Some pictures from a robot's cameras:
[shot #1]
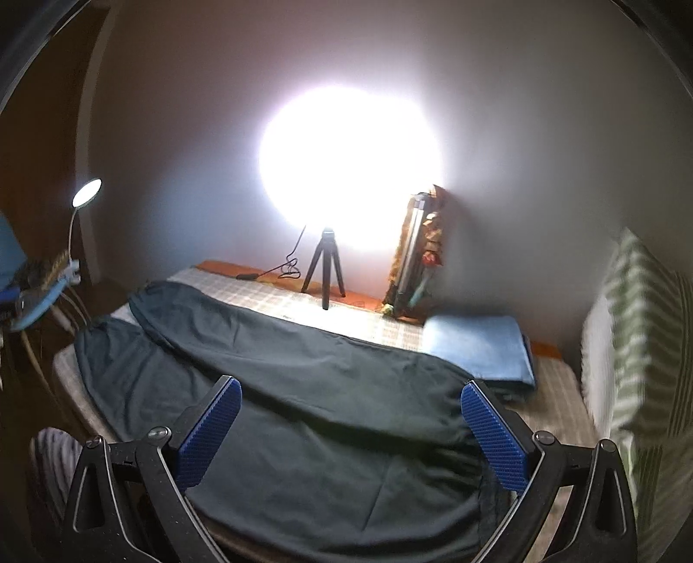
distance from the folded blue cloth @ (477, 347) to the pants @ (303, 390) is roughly 39.5 centimeters
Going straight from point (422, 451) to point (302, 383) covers 21.6 centimeters.
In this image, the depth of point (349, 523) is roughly 24.5 centimeters.
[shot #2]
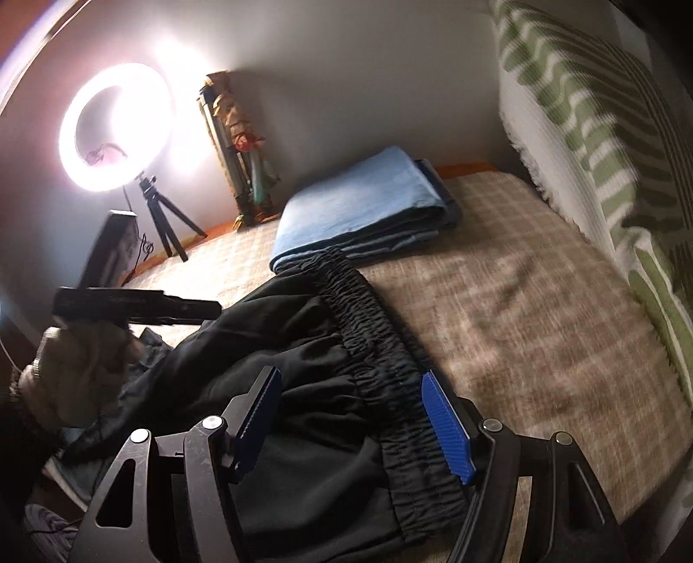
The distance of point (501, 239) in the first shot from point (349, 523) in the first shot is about 72.7 centimeters.
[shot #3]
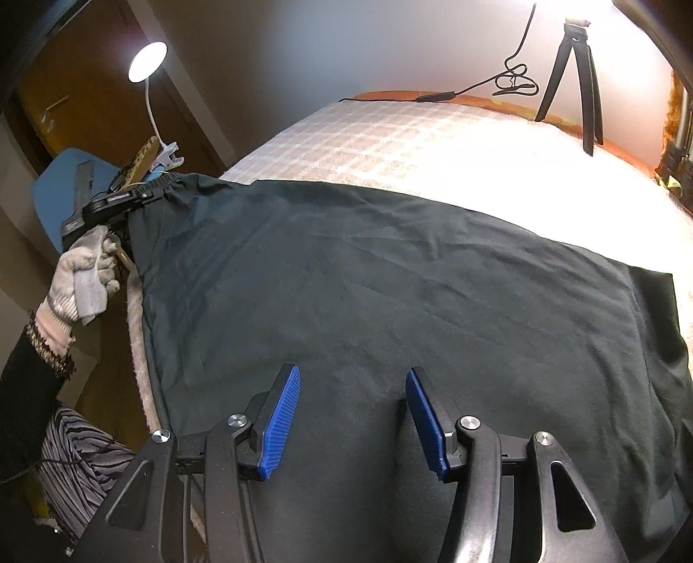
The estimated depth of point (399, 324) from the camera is 15.1 centimeters.
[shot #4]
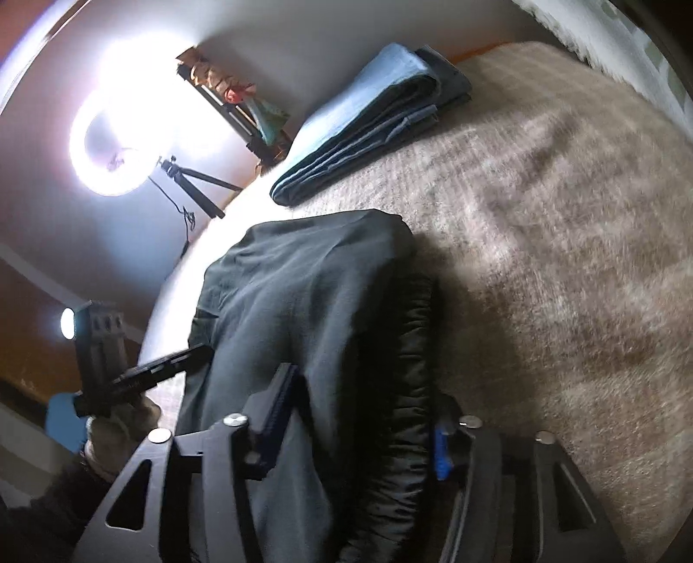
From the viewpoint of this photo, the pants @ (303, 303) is 14.0 centimeters away.
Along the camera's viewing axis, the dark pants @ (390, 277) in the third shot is 17.4 centimeters out.
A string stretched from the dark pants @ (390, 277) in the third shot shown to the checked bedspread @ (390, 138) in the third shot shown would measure 22.6 centimeters.
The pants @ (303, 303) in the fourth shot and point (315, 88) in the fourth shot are 50.1 centimeters apart.
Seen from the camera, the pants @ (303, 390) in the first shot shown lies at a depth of 41.0 centimeters.
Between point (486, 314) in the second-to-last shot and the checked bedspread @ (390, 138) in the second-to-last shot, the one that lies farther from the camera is the checked bedspread @ (390, 138) in the second-to-last shot.
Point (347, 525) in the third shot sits 9.6 centimeters from the camera.
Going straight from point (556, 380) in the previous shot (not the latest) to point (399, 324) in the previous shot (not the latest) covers 9.6 centimeters.
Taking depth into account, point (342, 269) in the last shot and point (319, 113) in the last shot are 39.9 centimeters apart.
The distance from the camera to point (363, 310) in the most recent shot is 11.7 centimeters.
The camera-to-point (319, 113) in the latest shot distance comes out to 38.2 centimeters.
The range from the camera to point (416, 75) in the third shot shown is 36.5 centimeters.
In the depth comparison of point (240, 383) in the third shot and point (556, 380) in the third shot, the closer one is point (556, 380) in the third shot.
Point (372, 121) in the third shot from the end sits 49.4 centimeters from the camera.
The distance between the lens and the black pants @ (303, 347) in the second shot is 23.9 centimeters.
